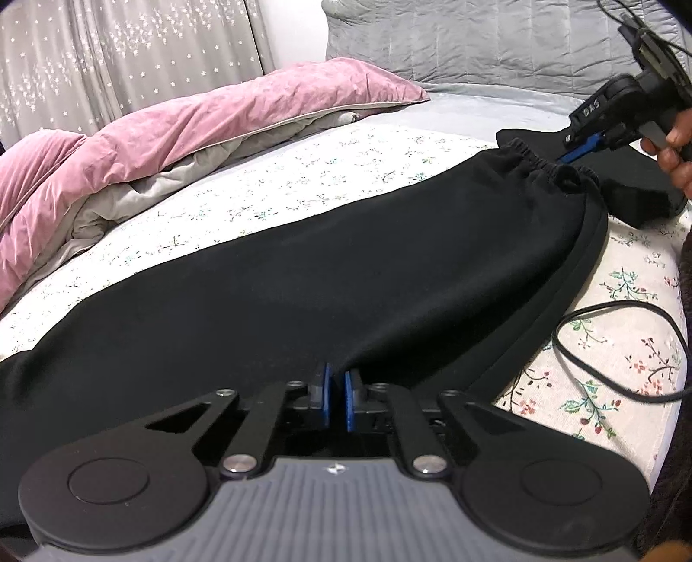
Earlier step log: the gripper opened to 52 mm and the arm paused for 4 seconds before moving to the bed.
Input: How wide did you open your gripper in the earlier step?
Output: The gripper was opened to 52 mm.
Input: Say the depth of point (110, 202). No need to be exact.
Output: Around 523 mm.
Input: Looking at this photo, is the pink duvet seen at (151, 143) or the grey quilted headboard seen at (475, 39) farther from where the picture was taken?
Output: It would be the grey quilted headboard.
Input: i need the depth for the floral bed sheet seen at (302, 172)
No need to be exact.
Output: I'd estimate 508 mm.
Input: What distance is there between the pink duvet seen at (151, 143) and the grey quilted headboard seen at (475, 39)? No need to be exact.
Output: 1070 mm
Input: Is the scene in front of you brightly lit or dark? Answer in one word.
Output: Bright
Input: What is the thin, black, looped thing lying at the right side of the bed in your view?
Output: It is a black cable.
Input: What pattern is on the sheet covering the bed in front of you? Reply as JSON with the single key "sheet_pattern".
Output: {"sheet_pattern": "floral"}
